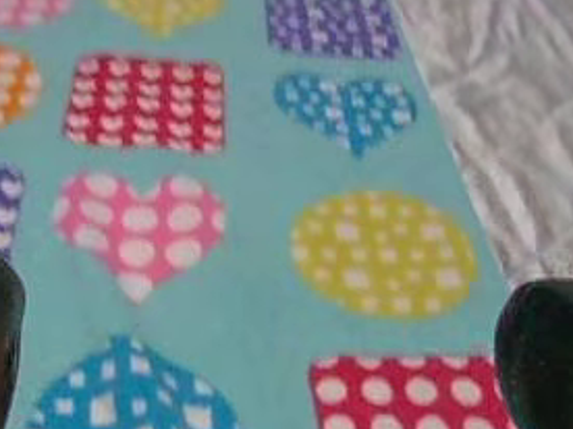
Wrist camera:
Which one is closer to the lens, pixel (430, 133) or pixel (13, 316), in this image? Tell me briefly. Pixel (13, 316) sits closer.
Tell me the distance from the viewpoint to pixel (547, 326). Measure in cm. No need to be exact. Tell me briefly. Somewhere near 9 centimetres.
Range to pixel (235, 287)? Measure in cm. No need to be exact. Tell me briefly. About 57 centimetres.
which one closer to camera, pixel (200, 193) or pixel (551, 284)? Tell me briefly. I'd say pixel (551, 284).
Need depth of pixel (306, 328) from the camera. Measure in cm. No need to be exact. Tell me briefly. Somewhere near 55 centimetres.
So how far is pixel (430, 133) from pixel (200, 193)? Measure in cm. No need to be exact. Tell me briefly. roughly 22 centimetres
